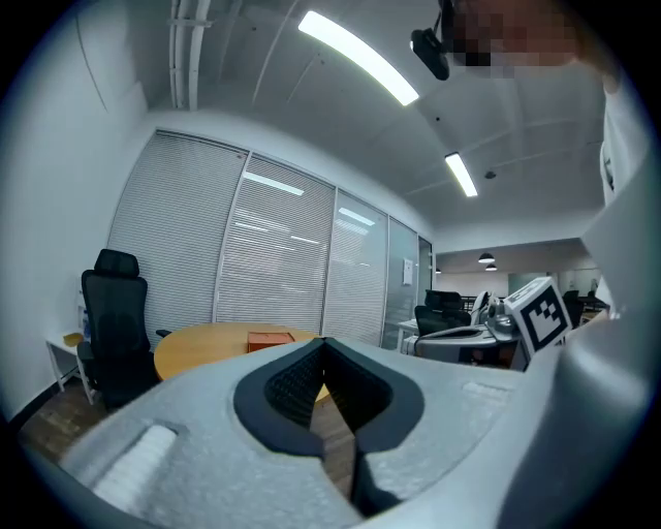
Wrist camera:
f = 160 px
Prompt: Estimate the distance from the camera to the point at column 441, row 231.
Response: 12.2 ft

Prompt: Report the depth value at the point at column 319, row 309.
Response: 5.6 ft

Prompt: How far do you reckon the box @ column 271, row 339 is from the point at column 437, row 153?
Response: 12.0 ft

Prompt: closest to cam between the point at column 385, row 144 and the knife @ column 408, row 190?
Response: I can't spot any knife.

